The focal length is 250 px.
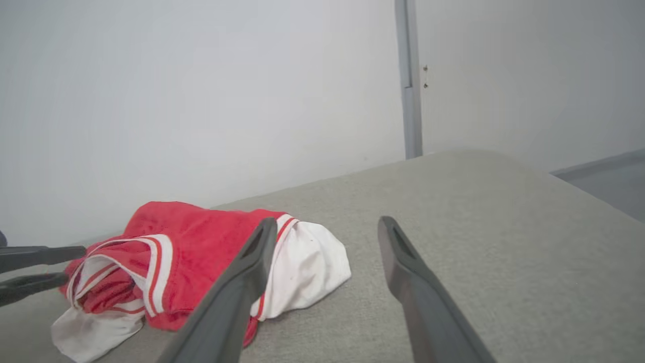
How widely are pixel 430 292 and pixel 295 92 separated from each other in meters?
0.509

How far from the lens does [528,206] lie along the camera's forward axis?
0.281 metres

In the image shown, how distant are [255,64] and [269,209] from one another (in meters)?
0.298

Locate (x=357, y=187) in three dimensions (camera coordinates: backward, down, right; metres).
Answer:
(-0.385, 0.012, 0.056)

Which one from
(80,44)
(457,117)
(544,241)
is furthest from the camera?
(457,117)

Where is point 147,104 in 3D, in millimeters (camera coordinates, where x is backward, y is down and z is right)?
(-494, -153, -349)

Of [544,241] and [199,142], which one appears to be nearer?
[544,241]

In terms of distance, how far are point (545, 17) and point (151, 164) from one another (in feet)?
3.241

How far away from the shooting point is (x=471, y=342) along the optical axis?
56 mm

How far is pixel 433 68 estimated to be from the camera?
57.9 cm

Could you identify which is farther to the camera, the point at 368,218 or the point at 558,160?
the point at 558,160

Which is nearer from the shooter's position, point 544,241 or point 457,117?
point 544,241

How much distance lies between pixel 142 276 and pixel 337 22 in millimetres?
510

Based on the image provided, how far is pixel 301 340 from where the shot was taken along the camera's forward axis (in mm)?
205

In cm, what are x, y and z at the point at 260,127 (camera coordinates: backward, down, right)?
(-54.1, -11.5, -13.2)

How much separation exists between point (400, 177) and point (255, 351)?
11.70 inches

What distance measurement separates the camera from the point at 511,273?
0.693 ft

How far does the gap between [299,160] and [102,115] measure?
412mm

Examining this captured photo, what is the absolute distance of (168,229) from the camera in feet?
0.796

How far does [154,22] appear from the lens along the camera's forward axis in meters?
0.441

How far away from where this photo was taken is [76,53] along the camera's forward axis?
0.440m

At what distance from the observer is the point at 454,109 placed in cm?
62.9

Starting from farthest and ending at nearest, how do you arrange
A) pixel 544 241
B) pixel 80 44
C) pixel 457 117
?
pixel 457 117
pixel 80 44
pixel 544 241
